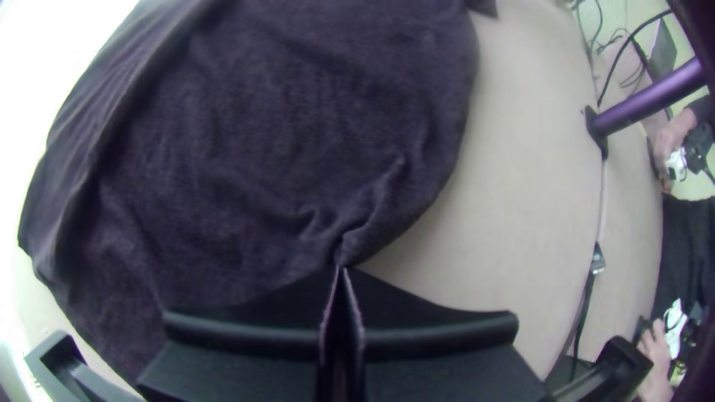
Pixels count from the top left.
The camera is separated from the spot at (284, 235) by 13.9 centimetres.
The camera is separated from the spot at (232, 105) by 14.8 centimetres.
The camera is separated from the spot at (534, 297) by 14.5 centimetres.
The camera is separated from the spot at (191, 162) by 13.9 centimetres.
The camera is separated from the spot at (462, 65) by 15.7 centimetres.
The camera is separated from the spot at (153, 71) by 13.9 centimetres.
